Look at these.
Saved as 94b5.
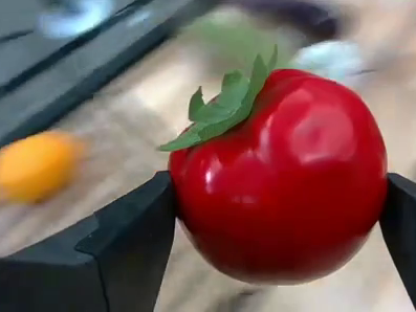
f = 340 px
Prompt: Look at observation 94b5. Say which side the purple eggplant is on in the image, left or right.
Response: right

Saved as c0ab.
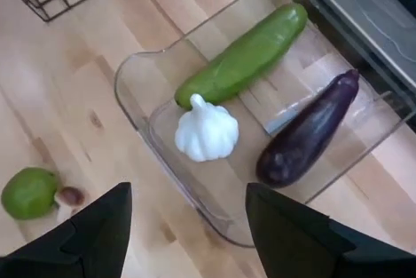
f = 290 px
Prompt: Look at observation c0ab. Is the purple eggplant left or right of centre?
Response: right

